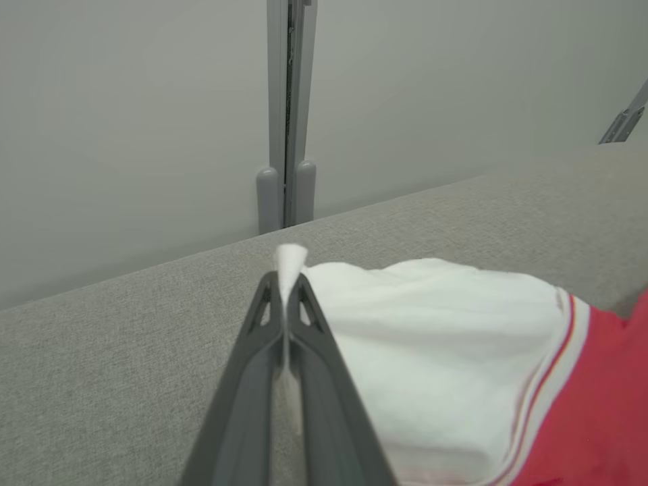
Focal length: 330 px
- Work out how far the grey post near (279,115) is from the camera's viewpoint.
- 517 mm
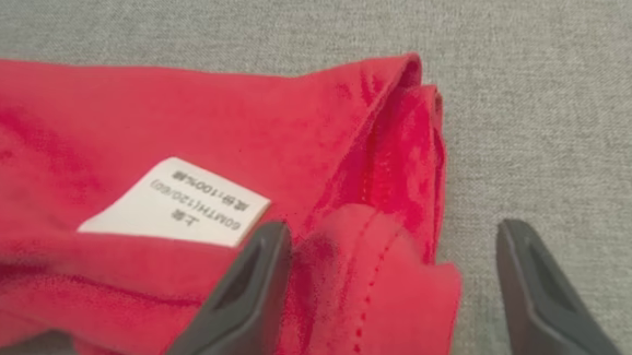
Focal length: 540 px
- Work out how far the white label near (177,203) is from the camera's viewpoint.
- 127 mm
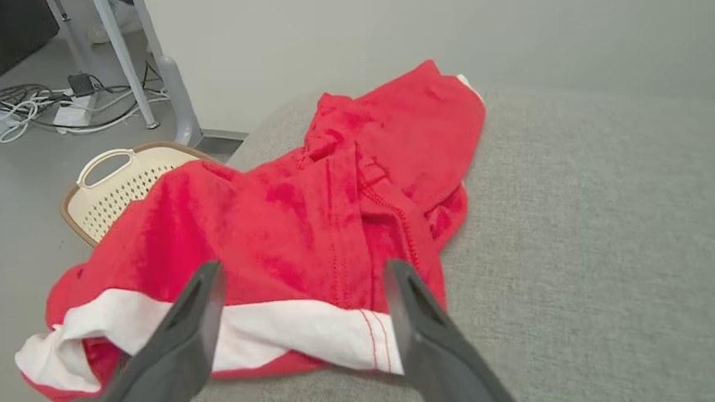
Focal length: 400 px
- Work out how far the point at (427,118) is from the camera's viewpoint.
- 298 mm
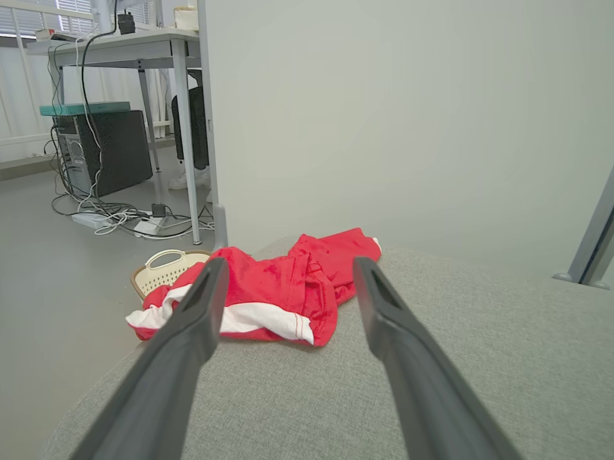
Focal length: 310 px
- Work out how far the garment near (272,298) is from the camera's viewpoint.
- 318 mm
